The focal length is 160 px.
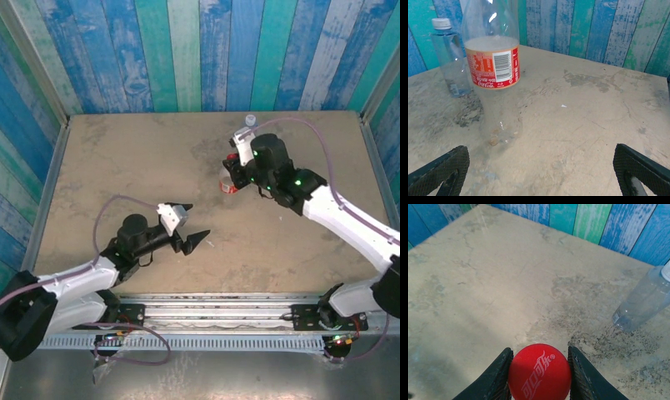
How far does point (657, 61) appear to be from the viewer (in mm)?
584

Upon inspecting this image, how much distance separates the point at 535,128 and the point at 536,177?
0.346 ft

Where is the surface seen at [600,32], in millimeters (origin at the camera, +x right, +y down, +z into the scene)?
(244, -265, 642)

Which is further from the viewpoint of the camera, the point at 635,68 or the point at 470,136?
the point at 635,68

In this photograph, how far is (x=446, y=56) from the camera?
0.351 m

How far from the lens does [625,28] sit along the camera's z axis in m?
0.588

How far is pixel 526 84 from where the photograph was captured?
0.481 metres

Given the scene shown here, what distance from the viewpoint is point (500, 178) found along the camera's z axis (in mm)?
243

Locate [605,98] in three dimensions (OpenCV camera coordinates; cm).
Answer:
(17.6, 0.1, 42.9)

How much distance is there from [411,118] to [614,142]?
1.402 feet

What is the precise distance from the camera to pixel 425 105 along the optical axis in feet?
1.250

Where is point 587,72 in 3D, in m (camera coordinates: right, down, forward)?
(0.169, -0.090, 0.559)

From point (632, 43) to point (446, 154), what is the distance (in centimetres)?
69.5

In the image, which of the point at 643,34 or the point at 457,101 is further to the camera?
the point at 643,34

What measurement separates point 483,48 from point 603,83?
421 millimetres

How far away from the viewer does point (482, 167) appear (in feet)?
0.843

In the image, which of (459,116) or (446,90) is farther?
(446,90)

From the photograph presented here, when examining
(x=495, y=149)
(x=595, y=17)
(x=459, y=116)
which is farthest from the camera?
(x=595, y=17)

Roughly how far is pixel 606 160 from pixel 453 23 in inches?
25.83

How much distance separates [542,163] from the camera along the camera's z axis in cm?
26.6

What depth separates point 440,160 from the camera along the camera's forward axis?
2.91 inches

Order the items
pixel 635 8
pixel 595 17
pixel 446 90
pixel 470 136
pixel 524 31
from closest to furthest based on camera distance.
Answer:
pixel 470 136 → pixel 446 90 → pixel 635 8 → pixel 595 17 → pixel 524 31

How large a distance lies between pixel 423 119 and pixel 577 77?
0.435 m
